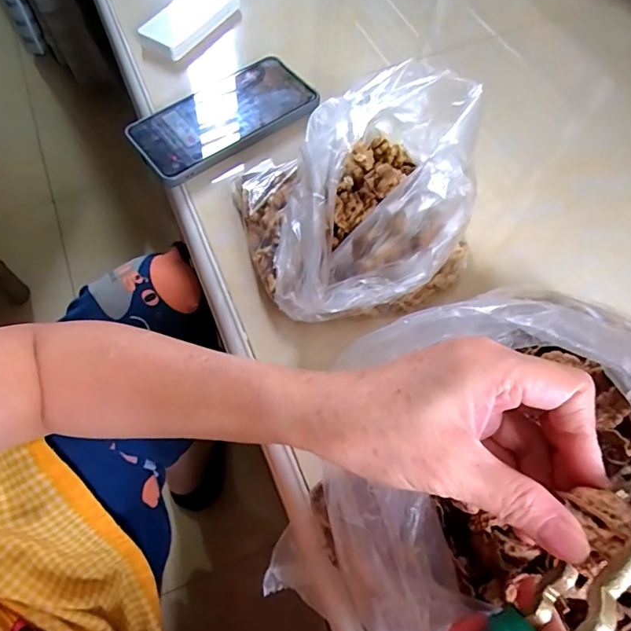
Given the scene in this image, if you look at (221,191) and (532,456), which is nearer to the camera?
(532,456)

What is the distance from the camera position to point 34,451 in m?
0.327

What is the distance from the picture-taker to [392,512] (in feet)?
0.784

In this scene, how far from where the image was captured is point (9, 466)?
0.330 m

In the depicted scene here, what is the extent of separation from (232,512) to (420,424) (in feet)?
1.928

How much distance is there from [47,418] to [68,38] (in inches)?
36.10

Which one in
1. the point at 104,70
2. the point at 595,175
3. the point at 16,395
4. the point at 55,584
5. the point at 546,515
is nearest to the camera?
the point at 546,515

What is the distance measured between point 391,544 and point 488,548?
49mm

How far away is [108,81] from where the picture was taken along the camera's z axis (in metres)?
0.974

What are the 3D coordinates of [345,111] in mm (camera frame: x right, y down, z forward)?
(19, -136, 309)

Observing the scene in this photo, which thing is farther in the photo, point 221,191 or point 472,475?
point 221,191

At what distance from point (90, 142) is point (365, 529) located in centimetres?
115.0

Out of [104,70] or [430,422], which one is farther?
[104,70]

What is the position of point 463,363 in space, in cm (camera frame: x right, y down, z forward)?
(5.9, 1.9, 19.2)

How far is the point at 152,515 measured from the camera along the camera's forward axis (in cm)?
44.3

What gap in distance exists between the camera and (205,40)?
17.52 inches

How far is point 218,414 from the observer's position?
23.3cm

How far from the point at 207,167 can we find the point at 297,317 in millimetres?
165

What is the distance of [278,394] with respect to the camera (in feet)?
0.695

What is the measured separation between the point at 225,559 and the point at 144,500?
12.09 inches

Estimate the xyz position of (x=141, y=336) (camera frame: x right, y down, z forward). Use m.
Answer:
(-0.107, 0.013, 0.273)

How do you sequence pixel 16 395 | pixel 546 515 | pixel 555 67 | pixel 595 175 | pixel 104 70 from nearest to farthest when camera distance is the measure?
pixel 546 515
pixel 16 395
pixel 595 175
pixel 555 67
pixel 104 70

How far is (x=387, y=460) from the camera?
0.189 m
